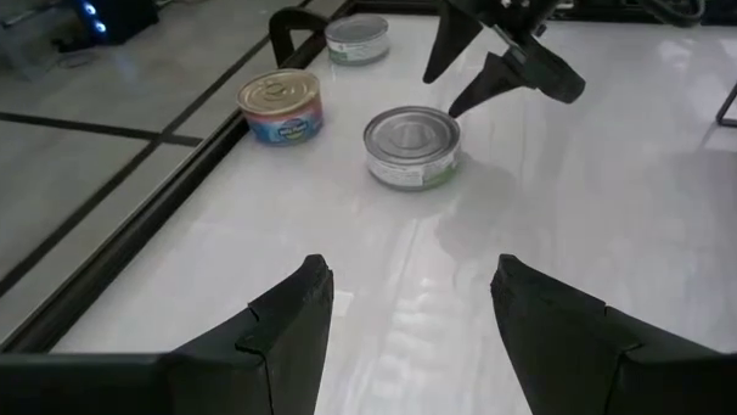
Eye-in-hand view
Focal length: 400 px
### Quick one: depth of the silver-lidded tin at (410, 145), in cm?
35.2 cm

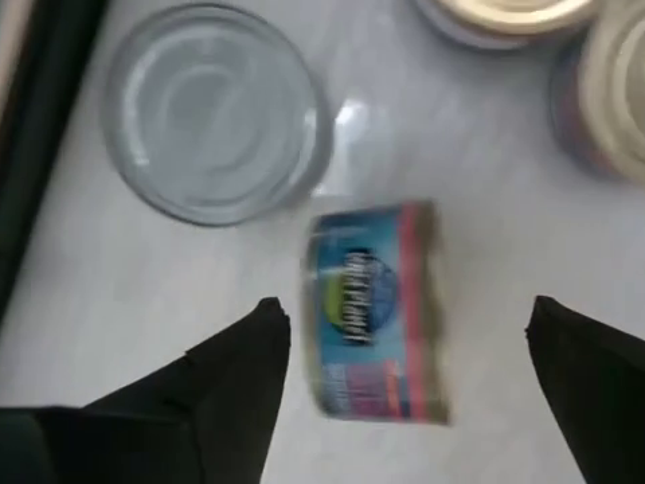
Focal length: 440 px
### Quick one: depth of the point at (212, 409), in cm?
6.7 cm

